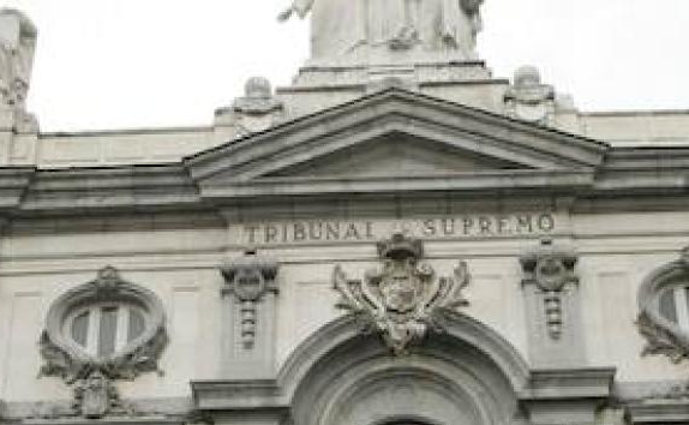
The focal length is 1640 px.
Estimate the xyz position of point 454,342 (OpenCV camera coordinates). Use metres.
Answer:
(1.40, 1.66, 20.91)

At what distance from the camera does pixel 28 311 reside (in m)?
21.6

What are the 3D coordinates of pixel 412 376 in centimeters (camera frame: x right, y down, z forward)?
(87, 211, 2106)

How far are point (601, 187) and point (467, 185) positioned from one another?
1.81 meters

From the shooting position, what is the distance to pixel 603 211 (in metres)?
22.0

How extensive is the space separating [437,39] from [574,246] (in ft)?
14.1

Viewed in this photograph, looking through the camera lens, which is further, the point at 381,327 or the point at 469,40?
the point at 469,40

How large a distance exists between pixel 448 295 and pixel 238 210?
10.2 ft

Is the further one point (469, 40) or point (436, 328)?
point (469, 40)

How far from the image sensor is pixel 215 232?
22.2 meters

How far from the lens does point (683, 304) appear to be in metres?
21.3

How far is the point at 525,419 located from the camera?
66.3ft

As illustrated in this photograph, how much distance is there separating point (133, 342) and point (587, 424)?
5860 millimetres

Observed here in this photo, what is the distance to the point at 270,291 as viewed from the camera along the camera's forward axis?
70.3 ft

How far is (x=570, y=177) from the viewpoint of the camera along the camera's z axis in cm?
2182

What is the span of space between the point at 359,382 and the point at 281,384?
3.70 feet

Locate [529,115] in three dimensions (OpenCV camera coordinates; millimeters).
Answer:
(2582, -1345, 22769)

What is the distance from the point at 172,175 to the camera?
2218 centimetres

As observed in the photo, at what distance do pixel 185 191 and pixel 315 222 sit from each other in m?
1.80

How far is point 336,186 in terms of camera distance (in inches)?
865
